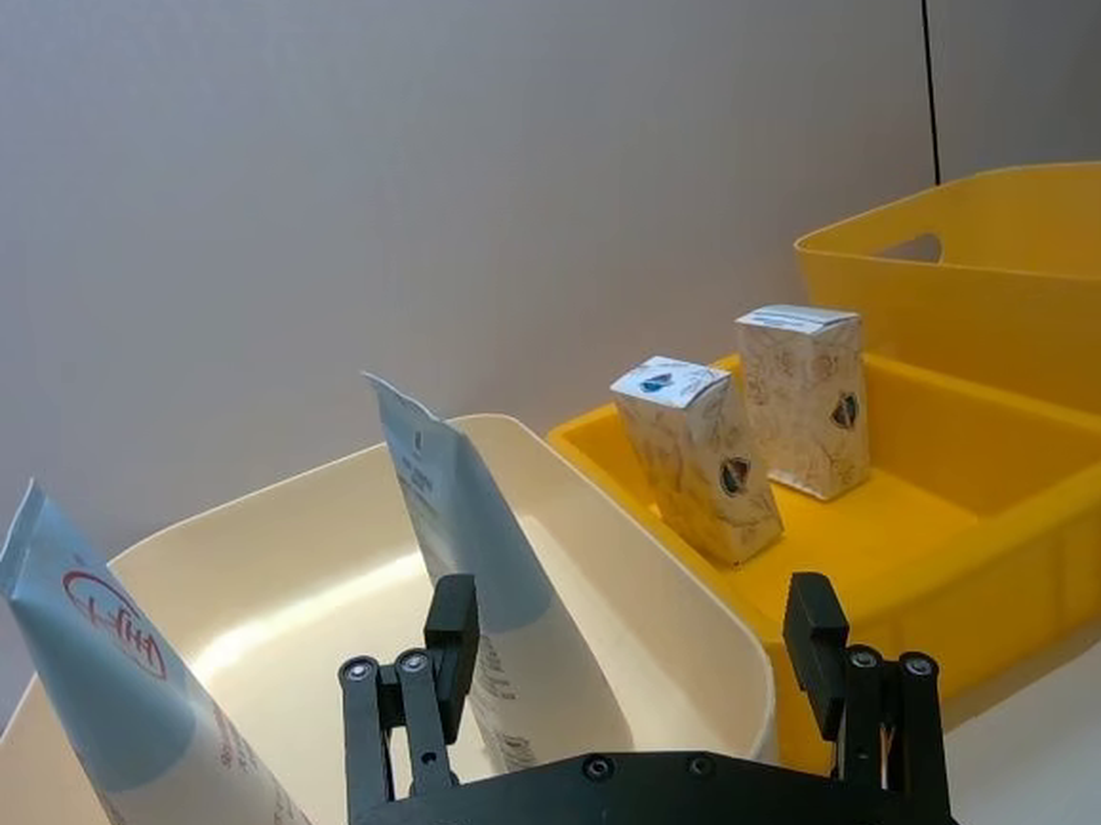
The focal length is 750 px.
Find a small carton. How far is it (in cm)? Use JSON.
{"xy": [682, 414], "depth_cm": 34.0}
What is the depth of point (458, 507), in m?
0.189
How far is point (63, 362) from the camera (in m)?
0.392
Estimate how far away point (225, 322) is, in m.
0.416
